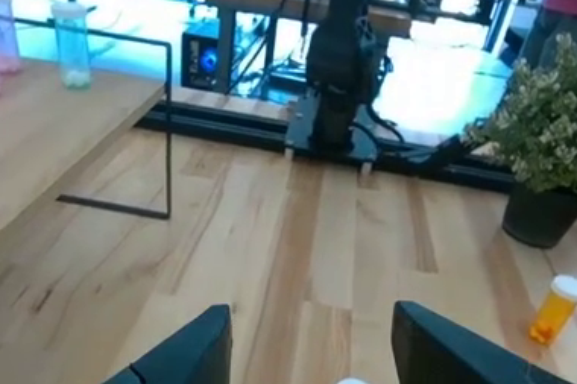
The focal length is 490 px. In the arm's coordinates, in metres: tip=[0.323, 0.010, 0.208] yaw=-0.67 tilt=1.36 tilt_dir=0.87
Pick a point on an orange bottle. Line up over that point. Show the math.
Orange bottle: pixel (567, 293)
Going straight down, the gripper lands: below the image
Offset right in the image ≈ 0.262 m
Offset up in the image ≈ 0.236 m
Image right, in the arm's axes = (cos(yaw), sin(yaw)) = (cos(-0.67), sin(-0.67)) = (0.784, -0.621)
Image up, in the arm's axes = (-sin(yaw), cos(yaw)) = (0.621, 0.784)
Move = offset right × image right + offset up × image up = 0.262 × (0.784, -0.621) + 0.236 × (0.621, 0.784) = (0.352, 0.022) m
Target = tip + move = (0.323, 0.010) + (0.352, 0.022) = (0.675, 0.032) m
Length of the move = √(0.352² + 0.022²) = 0.353 m
Lined up to begin with (within 0.02 m)? 0.353 ≥ 0.02, so no
